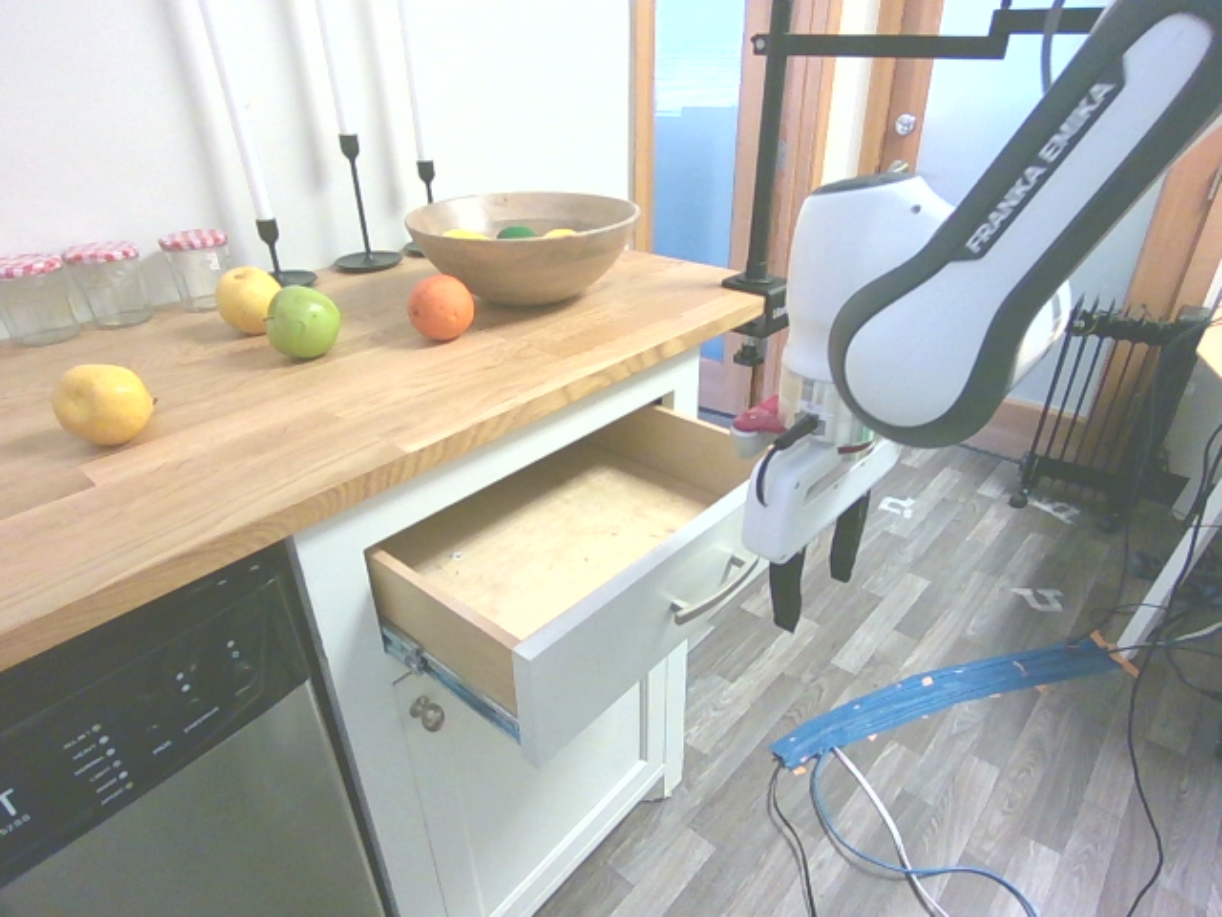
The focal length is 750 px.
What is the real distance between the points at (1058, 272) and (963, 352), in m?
0.05
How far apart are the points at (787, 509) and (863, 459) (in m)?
0.12
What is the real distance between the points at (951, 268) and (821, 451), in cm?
18.9
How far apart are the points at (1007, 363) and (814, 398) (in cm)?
16.6
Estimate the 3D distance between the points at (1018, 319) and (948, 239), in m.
0.05
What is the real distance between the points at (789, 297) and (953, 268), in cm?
16.3
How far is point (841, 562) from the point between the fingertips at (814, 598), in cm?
4.4
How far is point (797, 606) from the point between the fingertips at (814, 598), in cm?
6.0
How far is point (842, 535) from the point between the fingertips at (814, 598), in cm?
6.1
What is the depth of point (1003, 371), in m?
0.38
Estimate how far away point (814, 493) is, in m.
0.55
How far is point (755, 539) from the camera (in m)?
0.54
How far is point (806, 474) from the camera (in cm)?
52.3
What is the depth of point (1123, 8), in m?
0.31
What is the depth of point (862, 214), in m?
0.47
